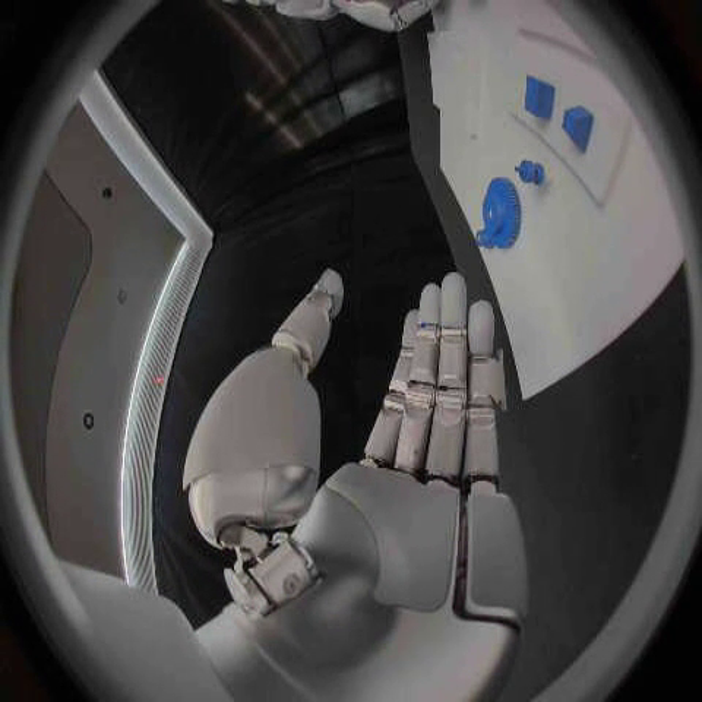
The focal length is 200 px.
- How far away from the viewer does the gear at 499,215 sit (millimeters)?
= 144
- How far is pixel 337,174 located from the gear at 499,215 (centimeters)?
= 140.2
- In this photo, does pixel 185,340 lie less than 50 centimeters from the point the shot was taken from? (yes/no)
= No
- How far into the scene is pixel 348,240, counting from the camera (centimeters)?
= 92.2
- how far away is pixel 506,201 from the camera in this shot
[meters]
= 0.130
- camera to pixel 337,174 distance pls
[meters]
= 1.188
